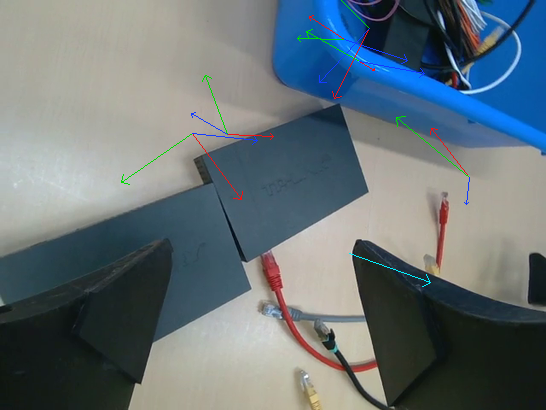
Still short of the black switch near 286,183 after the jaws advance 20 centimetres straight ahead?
No.

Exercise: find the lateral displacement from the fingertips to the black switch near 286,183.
Right by 1.6 centimetres.

